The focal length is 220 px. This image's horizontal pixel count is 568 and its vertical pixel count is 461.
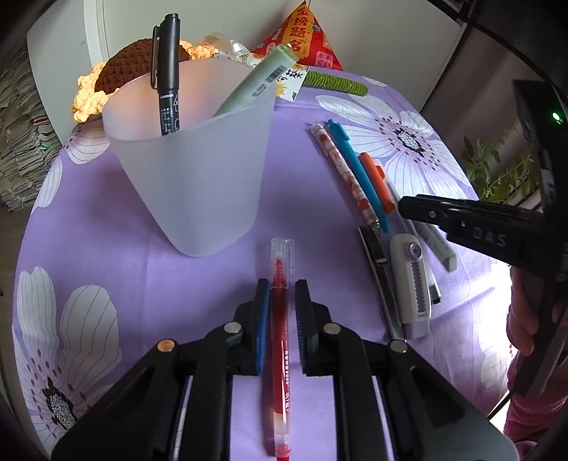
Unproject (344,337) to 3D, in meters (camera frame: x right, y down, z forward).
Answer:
(0.022, 0.040, 0.073)

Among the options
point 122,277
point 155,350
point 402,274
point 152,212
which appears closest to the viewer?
point 155,350

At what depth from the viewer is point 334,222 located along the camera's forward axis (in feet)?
0.532

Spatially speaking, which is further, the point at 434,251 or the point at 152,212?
the point at 434,251

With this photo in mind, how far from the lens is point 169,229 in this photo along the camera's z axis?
100mm

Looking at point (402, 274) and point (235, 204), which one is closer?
point (235, 204)

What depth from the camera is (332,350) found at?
0.072 meters

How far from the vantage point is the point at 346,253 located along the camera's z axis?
0.151m

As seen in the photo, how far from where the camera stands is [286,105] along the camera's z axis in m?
0.228

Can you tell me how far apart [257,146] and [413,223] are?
0.152 meters

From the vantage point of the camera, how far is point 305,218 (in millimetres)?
159

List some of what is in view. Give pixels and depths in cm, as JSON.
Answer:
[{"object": "frosted cup", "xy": [191, 159], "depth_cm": 6.4}, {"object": "grey utility knife", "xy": [409, 283], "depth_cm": 13.0}, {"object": "black marker", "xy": [166, 71], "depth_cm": 7.0}, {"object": "black clip", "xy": [380, 277], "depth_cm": 13.9}, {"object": "red pen", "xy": [280, 319], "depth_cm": 11.4}, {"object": "green highlighter", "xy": [258, 80], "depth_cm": 7.0}]

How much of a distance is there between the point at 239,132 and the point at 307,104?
216 mm

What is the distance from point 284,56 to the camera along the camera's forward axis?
62 millimetres

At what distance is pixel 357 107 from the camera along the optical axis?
10.17 inches

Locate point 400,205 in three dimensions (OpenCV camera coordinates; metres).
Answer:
(0.097, -0.022, 0.164)

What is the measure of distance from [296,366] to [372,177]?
16.4 cm

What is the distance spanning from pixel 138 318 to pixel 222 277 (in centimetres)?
6.2
